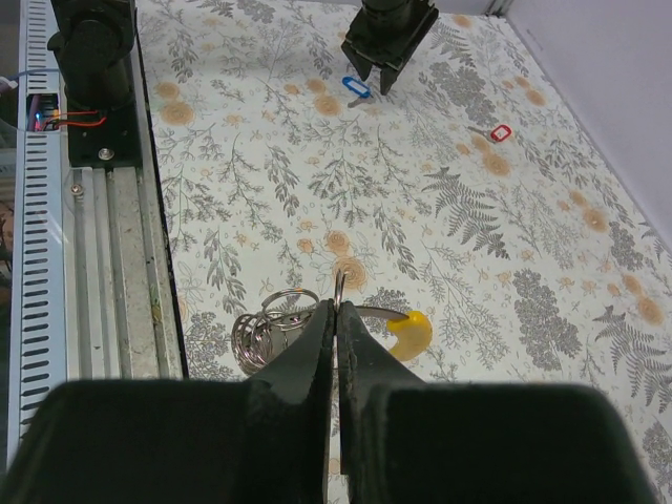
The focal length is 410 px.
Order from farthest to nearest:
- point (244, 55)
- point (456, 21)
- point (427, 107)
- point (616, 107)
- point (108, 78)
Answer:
1. point (456, 21)
2. point (616, 107)
3. point (427, 107)
4. point (244, 55)
5. point (108, 78)

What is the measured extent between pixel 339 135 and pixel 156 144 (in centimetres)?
23.0

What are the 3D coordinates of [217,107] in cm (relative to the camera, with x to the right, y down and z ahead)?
(-15.6, -19.2, 52.5)

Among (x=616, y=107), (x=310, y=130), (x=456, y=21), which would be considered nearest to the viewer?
(x=310, y=130)

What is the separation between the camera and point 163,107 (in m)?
0.502

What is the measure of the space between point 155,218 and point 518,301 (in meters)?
0.430

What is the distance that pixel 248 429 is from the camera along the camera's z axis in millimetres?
32

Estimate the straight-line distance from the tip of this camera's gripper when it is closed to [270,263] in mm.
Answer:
301

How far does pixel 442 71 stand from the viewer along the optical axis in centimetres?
69.2

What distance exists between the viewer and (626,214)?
642 millimetres

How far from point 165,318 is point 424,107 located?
19.02 inches

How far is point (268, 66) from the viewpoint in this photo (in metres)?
0.585

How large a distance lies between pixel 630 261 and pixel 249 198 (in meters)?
0.546

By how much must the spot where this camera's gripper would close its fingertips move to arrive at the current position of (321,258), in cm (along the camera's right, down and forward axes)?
(-1.9, -1.6, 31.1)

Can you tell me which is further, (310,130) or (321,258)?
(310,130)

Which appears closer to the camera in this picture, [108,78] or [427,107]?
[108,78]

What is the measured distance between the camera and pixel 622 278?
571mm

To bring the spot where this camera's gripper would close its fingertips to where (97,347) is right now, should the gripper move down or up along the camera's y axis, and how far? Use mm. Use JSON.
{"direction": "down", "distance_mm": 61}

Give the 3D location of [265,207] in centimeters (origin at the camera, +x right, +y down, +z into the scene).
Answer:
(-8.6, -5.7, 47.3)

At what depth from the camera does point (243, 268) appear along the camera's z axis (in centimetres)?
43.0

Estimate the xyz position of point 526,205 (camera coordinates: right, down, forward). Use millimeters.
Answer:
(270, -74, 591)

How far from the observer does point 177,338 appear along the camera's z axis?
1.257ft

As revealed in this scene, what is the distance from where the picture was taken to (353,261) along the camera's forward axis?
1.538 ft

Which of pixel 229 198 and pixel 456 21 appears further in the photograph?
pixel 456 21

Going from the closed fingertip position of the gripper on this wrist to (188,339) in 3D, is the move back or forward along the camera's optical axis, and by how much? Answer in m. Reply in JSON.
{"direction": "forward", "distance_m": 0.233}

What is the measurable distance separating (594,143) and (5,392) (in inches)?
34.30

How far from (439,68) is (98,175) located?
55.2 cm
